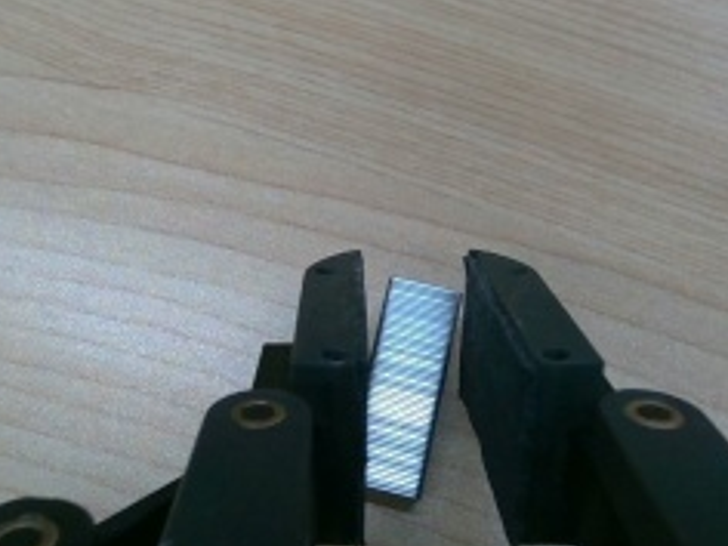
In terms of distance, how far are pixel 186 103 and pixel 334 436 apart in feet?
0.29

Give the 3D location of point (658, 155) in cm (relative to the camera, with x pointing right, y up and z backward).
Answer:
(5.8, 2.3, -13.3)

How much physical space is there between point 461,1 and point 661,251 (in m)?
0.07

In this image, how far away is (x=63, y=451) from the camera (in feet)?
0.36

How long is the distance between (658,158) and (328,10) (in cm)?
7.6

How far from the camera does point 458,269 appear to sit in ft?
0.41

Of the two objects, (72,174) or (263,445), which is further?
(72,174)

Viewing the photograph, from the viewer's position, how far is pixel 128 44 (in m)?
0.14

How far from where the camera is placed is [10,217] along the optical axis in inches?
5.01

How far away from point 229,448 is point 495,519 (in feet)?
0.19

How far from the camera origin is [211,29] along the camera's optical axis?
0.14m

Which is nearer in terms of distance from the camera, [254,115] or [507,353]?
[507,353]

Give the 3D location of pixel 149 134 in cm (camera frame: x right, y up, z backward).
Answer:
(-4.3, 2.8, -13.4)

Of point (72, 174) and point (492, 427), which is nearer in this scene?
point (492, 427)

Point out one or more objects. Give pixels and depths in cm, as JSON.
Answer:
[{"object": "staple strip", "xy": [411, 387], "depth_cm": 9.4}]

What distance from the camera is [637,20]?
14.6 cm

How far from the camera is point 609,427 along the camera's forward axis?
0.07 meters

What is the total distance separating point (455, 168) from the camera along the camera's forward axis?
132 millimetres
